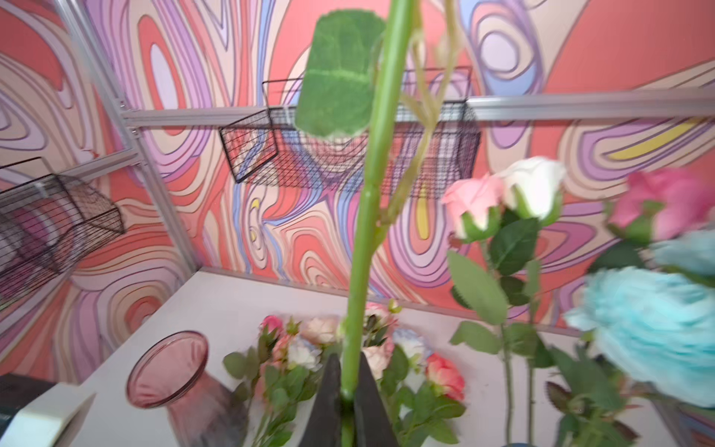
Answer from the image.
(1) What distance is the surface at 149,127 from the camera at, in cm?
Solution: 65.5 cm.
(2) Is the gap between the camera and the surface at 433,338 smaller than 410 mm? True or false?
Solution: False.
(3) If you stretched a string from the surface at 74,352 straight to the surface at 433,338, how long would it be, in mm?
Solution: 846 mm.
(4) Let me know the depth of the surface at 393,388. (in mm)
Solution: 469 mm.
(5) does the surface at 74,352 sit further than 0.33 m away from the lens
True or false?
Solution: True.
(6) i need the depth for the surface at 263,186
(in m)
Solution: 0.656 m.
